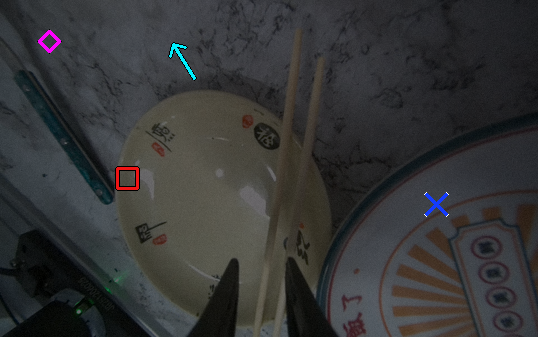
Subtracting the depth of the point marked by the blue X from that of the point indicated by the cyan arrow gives 2.8 cm.
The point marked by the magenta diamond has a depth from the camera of 15.1 cm.
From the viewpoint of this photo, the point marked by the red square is 13.8 cm away.
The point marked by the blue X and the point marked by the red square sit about 19.3 cm from each other.
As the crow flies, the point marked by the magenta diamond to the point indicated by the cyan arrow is 11.7 cm.
